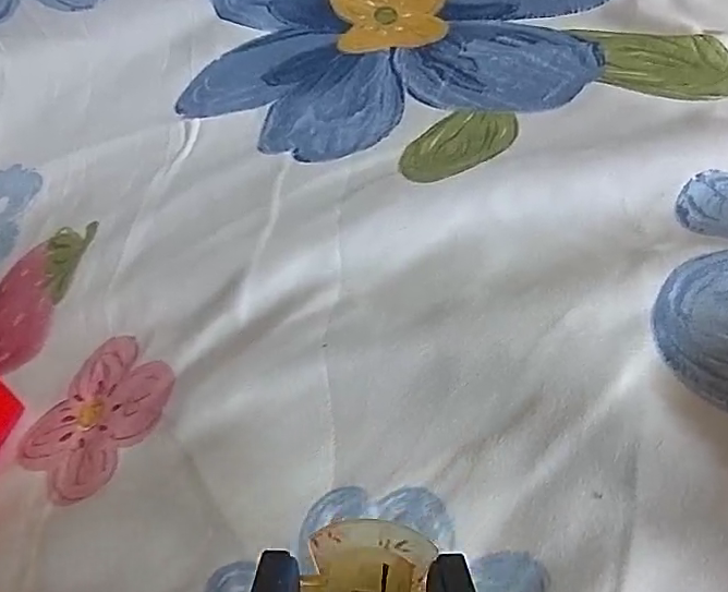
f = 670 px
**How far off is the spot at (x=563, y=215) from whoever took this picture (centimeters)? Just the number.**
24.5

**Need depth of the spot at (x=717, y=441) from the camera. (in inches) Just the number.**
6.1

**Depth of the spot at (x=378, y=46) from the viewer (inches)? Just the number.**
15.5

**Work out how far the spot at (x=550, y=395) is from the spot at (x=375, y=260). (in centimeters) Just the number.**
9.4

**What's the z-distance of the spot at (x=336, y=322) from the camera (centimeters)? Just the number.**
23.7

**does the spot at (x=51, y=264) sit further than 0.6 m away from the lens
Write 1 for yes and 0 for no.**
0

